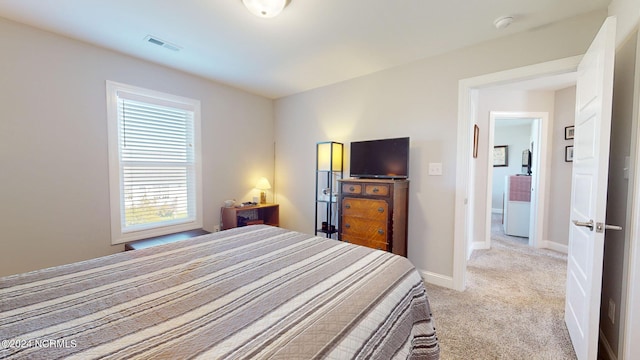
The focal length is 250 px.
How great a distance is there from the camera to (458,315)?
2.09m

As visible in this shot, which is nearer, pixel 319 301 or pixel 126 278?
pixel 319 301

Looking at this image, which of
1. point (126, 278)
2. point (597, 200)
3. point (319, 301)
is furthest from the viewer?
point (597, 200)

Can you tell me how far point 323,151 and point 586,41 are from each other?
261 centimetres

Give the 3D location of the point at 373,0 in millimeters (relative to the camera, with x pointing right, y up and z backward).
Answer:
(387, 1298, -1795)

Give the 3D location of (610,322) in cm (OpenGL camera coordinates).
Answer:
(186, -91, -158)

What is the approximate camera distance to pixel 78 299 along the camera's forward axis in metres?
0.96

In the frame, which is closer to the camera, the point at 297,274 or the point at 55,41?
the point at 297,274

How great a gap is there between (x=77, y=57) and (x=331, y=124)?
108 inches

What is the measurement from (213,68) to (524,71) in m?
3.18

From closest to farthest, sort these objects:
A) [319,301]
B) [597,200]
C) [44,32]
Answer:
[319,301] < [597,200] < [44,32]

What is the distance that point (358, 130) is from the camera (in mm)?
3230

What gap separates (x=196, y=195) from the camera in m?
3.29

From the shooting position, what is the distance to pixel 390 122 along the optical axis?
2.96m

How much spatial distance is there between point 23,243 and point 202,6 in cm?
252

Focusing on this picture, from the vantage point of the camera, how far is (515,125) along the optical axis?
6.21 meters

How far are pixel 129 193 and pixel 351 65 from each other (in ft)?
9.48

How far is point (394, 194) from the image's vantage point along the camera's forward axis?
98.2 inches

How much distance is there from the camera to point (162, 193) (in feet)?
9.96

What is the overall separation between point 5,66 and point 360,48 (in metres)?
3.06

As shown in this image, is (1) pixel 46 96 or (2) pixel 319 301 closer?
(2) pixel 319 301

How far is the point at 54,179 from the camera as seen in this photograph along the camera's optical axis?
228 cm

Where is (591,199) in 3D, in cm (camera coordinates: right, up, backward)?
(159, -11, -146)
